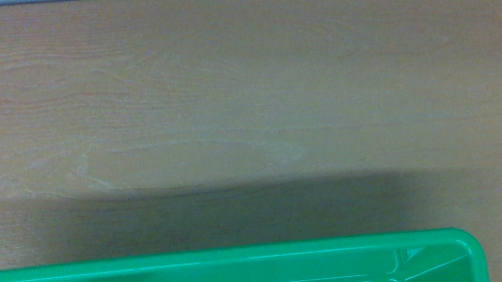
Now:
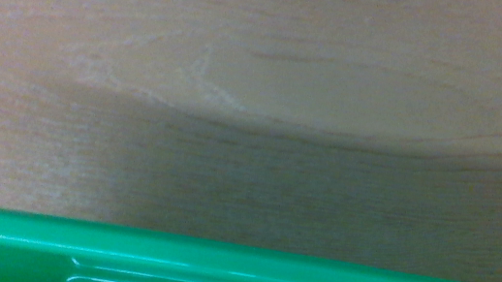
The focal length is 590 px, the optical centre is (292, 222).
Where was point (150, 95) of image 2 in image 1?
[55, 194]
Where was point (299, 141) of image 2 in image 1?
[156, 198]
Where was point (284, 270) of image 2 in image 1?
[138, 264]
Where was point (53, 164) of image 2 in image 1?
[3, 252]
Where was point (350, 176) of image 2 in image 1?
[193, 211]
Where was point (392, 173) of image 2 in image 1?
[218, 203]
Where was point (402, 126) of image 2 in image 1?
[217, 173]
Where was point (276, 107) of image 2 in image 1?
[136, 181]
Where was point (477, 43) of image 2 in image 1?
[248, 113]
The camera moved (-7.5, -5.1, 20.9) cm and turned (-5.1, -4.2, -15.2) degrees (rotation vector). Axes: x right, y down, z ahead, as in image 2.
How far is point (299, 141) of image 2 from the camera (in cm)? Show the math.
Match in image 1: (156, 198)
Lens distortion: small
Without the rotation = (156, 198) rotated by (5.1, 4.2, 15.2) degrees = (217, 117)
Parallax in x = 217 − 299 = -82 px
Pixels from centre = 217 − 292 = -75 px
Depth = (focal length × move right − pixels from centre × move ahead) / parallax = (590 × (-7.5) − (-75) × 20.9) / (-82) = (-4425 − (-1567.5)) / (-82) = -2857.5 / (-82) = 34.8 cm
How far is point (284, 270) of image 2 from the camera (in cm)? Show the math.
Match in image 1: (138, 264)
Lens distortion: small
Without the rotation = (138, 264) rotated by (5.1, 4.2, 15.2) degrees = (184, 176)
Parallax in x = 184 − 284 = -100 px
Pixels from centre = 184 − 292 = -108 px
Depth = (focal length × move right − pixels from centre × move ahead) / parallax = (590 × (-7.5) − (-108) × 20.9) / (-100) = (-4425 − (-2257.2)) / (-100) = -2167.8 / (-100) = 21.7 cm
